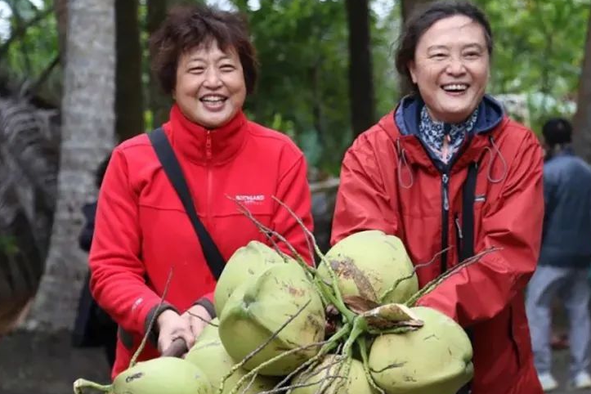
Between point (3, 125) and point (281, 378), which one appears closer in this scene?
point (281, 378)

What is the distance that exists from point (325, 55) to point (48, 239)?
7364 mm

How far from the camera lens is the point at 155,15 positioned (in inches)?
621

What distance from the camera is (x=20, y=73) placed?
16.6 m

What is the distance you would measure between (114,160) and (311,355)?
5.16 ft

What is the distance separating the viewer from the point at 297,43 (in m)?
20.7

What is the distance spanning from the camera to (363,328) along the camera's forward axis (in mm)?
3249

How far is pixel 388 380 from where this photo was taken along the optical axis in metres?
3.19

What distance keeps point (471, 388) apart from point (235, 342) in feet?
3.72

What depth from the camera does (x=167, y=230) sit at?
14.8 feet

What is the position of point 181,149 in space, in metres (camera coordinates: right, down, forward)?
(-0.34, -0.14, 4.57)

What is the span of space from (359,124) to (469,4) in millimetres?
13339

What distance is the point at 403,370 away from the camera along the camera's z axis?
318cm

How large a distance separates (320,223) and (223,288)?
11.9 metres

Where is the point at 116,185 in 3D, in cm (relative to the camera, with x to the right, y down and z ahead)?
(-54, -3, 455)

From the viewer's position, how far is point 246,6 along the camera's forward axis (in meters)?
20.0

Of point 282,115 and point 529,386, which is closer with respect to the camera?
point 529,386

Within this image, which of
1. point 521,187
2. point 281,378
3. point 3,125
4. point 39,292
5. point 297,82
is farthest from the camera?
point 297,82

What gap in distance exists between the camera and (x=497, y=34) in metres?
26.0

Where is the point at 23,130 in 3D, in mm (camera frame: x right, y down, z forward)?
(-2619, -641, 14542)

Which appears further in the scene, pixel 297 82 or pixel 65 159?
pixel 297 82

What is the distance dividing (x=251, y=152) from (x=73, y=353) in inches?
282

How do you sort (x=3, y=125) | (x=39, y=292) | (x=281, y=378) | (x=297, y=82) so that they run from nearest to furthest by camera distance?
(x=281, y=378) < (x=39, y=292) < (x=3, y=125) < (x=297, y=82)
